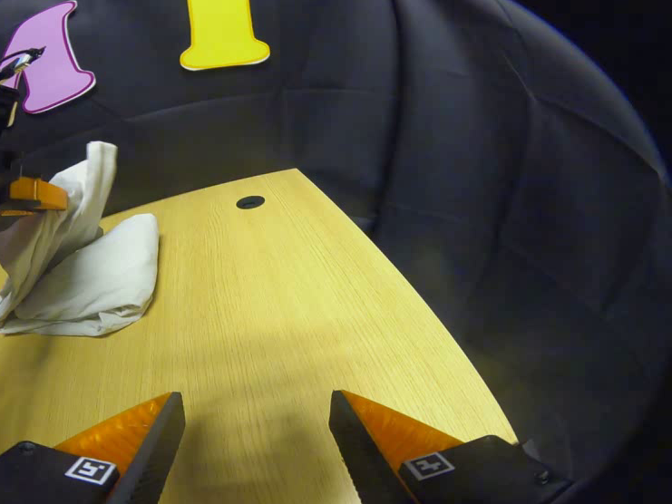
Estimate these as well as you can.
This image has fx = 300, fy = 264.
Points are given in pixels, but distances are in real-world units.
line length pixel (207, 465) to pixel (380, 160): 70.2 cm.
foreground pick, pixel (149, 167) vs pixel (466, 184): Pixel (149, 167).
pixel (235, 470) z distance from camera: 16.5 cm.
